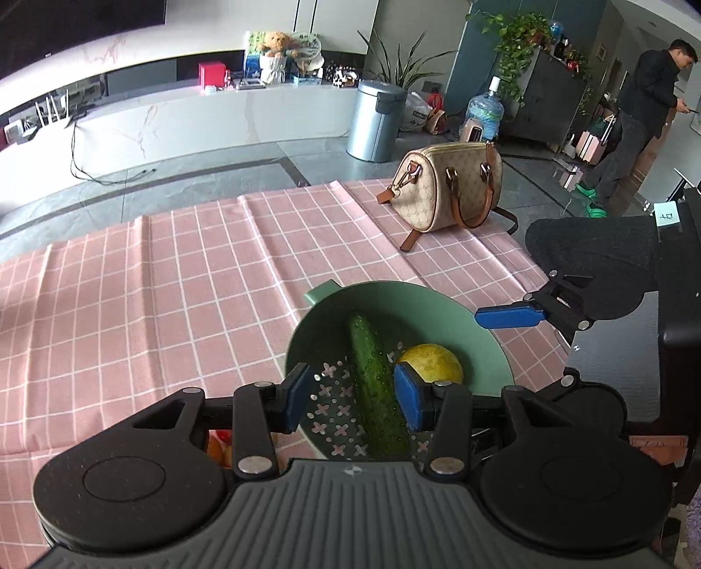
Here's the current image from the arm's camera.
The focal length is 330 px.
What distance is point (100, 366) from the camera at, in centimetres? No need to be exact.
26 cm.
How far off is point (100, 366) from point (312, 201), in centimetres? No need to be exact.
40 cm.
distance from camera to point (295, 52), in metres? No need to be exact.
1.37 m.
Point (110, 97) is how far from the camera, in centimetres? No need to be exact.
108 cm.
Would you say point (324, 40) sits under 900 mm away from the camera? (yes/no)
No.
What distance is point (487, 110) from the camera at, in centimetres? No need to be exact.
194 cm.
